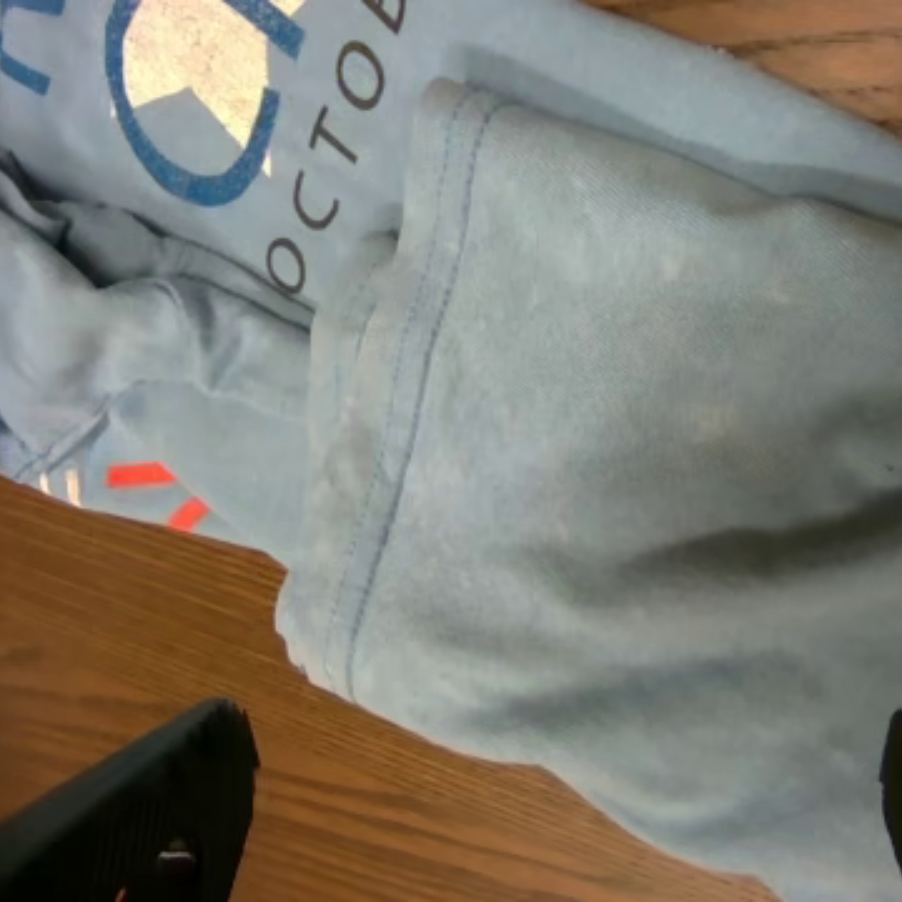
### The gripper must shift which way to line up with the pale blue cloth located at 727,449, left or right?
Right

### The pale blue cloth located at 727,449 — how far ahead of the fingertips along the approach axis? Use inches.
~3.7 in

